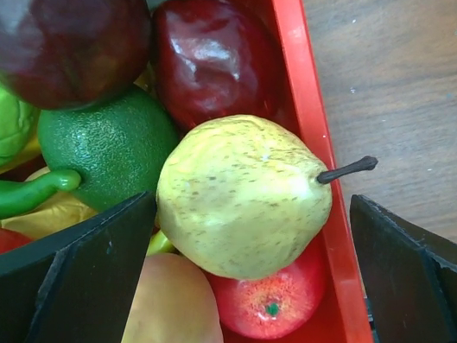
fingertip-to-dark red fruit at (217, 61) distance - 68 mm
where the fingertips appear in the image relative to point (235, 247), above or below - Above
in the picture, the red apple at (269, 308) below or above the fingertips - Below
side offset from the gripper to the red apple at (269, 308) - Right by 8 mm
